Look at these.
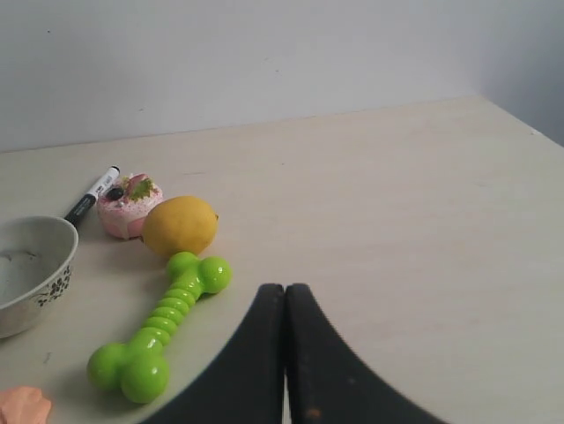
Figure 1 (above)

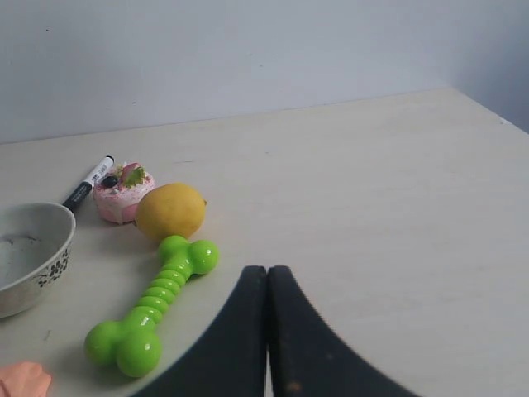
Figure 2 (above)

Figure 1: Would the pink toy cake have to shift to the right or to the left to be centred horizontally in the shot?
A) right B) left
A) right
